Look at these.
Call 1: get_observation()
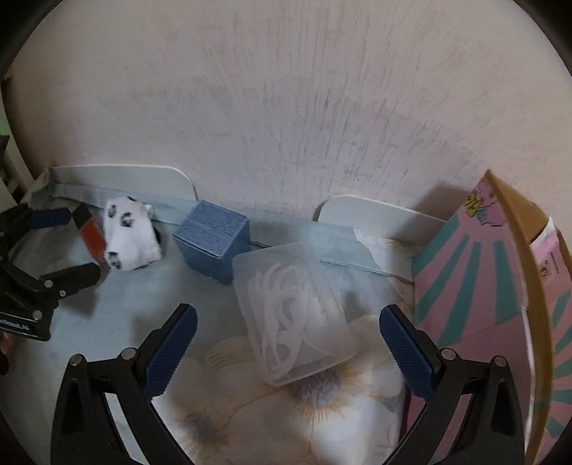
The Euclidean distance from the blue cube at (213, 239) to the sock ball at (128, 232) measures 62 millimetres.
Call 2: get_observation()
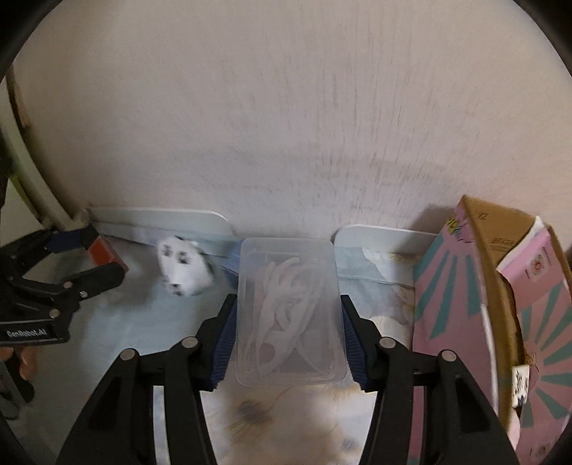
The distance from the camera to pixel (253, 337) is 107 millimetres.
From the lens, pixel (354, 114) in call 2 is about 132 millimetres away.
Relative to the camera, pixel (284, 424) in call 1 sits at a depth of 90 millimetres.
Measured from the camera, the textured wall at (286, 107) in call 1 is 104 millimetres away.
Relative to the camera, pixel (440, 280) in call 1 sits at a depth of 116 millimetres.
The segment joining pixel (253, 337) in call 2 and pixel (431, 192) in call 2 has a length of 190 millimetres.
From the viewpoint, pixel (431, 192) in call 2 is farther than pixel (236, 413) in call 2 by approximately 36 millimetres.
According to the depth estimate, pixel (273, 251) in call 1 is 147 millimetres from the camera.
